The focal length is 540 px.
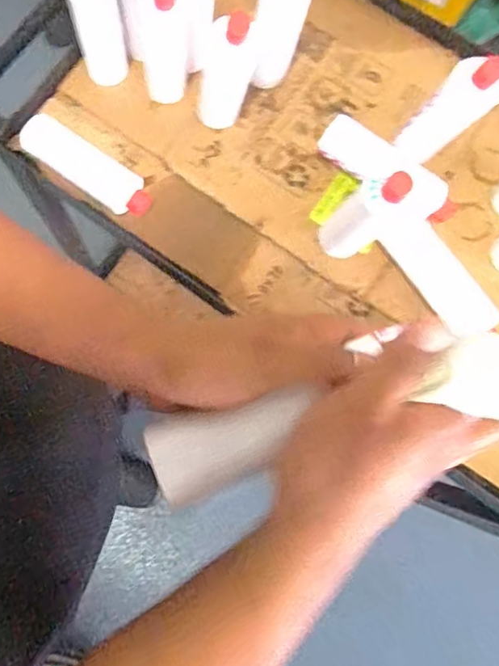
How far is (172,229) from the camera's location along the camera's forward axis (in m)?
0.650

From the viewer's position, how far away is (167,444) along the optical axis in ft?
1.017

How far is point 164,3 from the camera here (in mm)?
507

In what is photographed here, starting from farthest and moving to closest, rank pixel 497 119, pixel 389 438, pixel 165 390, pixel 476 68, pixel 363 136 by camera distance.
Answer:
pixel 497 119
pixel 363 136
pixel 476 68
pixel 165 390
pixel 389 438

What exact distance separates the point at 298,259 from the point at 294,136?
0.157 meters

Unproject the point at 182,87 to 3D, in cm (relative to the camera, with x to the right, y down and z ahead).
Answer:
(-9.1, -31.8, 66.0)

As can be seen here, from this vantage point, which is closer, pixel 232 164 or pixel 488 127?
pixel 232 164

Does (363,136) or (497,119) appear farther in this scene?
(497,119)

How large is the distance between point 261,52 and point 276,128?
105 mm

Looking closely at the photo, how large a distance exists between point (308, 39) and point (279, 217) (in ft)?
0.822

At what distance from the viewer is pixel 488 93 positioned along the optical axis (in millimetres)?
555

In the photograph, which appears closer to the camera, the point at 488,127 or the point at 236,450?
the point at 236,450

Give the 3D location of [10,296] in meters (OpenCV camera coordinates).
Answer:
(-0.139, -0.023, 0.289)

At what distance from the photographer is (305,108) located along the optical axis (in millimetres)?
677

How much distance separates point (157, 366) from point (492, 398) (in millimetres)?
168

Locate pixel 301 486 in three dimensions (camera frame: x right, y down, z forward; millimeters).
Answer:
(21, 73, 283)

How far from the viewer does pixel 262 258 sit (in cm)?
65.6

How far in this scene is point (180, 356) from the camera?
29.8cm

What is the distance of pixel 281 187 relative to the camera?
658 mm

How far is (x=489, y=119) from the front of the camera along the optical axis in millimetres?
718

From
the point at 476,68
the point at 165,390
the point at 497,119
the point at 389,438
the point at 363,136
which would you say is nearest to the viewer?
the point at 389,438

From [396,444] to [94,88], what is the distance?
1.914 feet

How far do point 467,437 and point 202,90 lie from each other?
0.505 m
